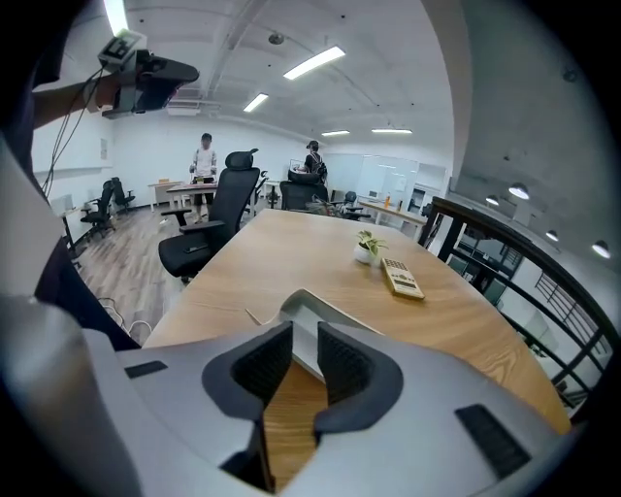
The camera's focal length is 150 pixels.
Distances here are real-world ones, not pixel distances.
How far is the point at (218, 130) located from the point at (405, 200)? Roughly is fine.
=> approximately 6.5 m
Report the depth value at the point at (375, 281). Roughly is fine.
=> approximately 0.3 m
Would you say the point at (286, 222) or the point at (230, 136) is farther from the camera?
=> the point at (230, 136)
Depth to the point at (326, 218), please. Roughly is fine.
=> approximately 0.8 m
What's the distance to the point at (405, 200) from the camera position? Roughly is fine.
=> approximately 4.2 m
How far is the point at (218, 130) from where the picture was taken? Roughly is fine.
=> approximately 3.5 m
Tell me if the point at (346, 189) is nearer to the camera than 10 m.
=> yep
